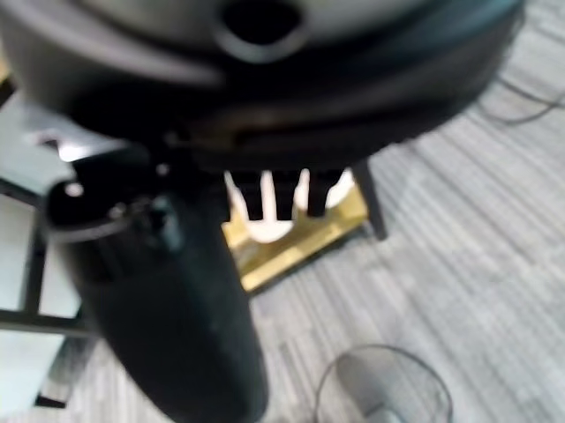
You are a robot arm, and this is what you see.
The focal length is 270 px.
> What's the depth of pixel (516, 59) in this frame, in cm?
61.7cm.
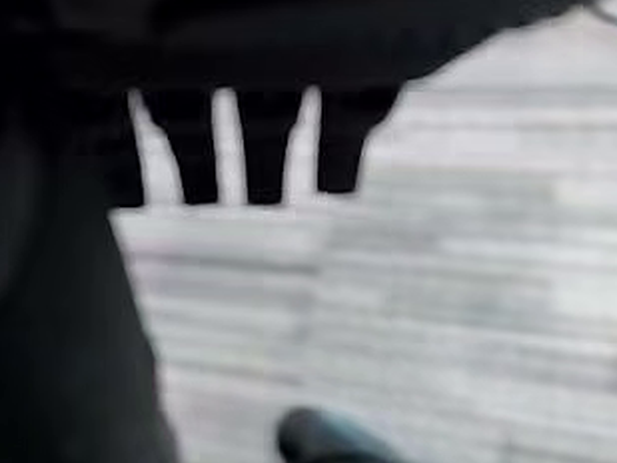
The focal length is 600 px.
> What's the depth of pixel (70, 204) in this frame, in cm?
6.6cm.
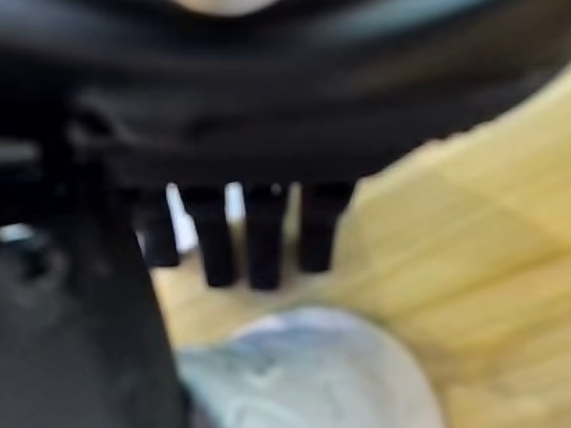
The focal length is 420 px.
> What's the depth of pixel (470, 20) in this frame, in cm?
4.7cm.
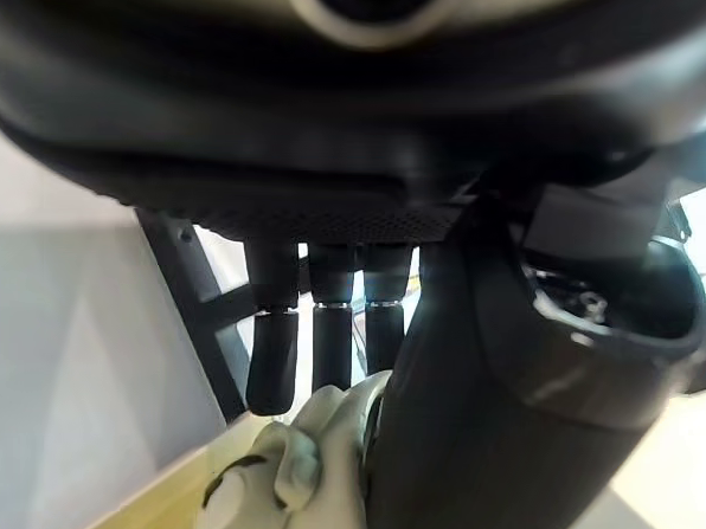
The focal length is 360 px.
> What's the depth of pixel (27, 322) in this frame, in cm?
18.1cm.
